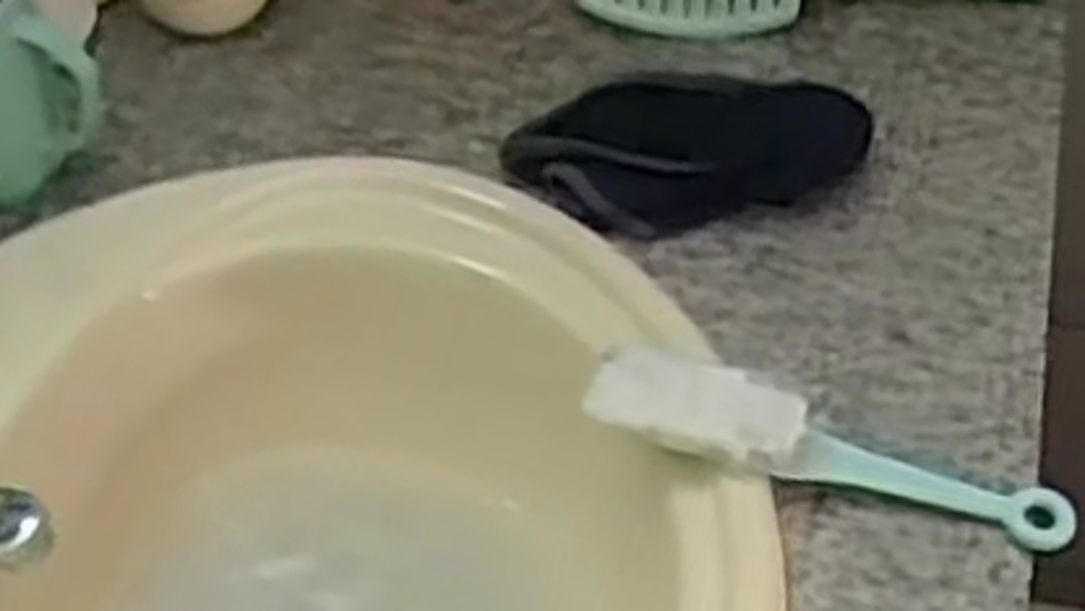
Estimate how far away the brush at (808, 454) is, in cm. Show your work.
Opposite edges: (592, 376), (1079, 519)
True span across the line of sight ≈ 21.5 cm
Apparent span = sqrt((1079 - 592)^2 + (519 - 376)^2) = 508 px
Focal length ≈ 1770 px
Distance from the camera = focal length * true span / apparent span = 1770 * 21.5 / 508 = 74.9 cm
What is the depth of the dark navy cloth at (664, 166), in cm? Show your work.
Opposite edges: (514, 183), (861, 101)
True span across the line of sight ≈ 17.5 cm
Apparent span = sqrt((861 - 514)^2 + (183 - 101)^2) = 357 px
Distance from the camera = focal length * true span / apparent span = 1770 * 17.5 / 357 = 86.8 cm
